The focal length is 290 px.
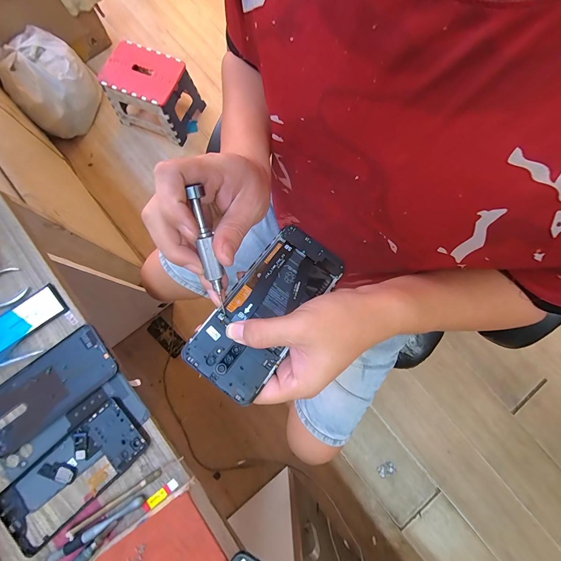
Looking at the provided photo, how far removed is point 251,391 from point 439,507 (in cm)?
116.0

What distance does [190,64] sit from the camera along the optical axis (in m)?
1.342

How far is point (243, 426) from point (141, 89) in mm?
1271

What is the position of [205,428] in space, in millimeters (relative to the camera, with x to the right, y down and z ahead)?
(-267, 526, 1037)

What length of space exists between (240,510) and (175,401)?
1.335ft

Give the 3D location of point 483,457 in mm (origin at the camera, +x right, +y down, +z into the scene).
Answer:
(687, 599, 987)

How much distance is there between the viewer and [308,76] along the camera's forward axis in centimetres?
23.4

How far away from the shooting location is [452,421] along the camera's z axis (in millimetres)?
1043

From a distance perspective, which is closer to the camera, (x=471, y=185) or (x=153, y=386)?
(x=471, y=185)

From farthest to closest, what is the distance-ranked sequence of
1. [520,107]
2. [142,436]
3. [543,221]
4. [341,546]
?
[341,546], [142,436], [543,221], [520,107]

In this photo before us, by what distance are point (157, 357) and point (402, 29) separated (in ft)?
3.781

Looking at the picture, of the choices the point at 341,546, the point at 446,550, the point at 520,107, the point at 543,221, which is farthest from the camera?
the point at 446,550

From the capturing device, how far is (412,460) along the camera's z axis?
3.333 feet

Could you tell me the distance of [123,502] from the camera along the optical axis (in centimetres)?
32.9

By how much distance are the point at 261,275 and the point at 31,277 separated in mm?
324

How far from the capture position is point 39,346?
14.29 inches

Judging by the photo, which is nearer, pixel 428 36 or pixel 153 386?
pixel 428 36

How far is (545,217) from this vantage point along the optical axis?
185 millimetres

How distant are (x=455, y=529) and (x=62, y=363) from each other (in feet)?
4.196

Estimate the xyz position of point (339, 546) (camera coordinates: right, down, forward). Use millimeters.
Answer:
(160, 717, 788)

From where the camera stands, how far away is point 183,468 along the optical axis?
34.0 centimetres

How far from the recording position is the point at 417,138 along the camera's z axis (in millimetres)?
204

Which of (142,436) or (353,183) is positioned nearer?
(353,183)
